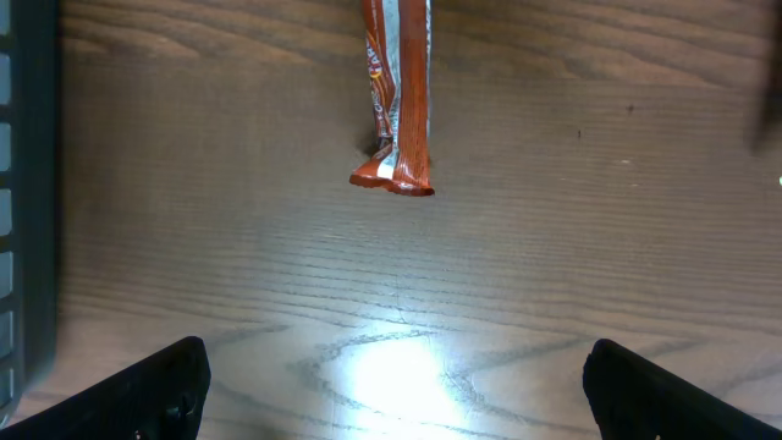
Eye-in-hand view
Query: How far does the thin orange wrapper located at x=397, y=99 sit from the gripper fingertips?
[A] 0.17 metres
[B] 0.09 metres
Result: [A] 0.17 metres
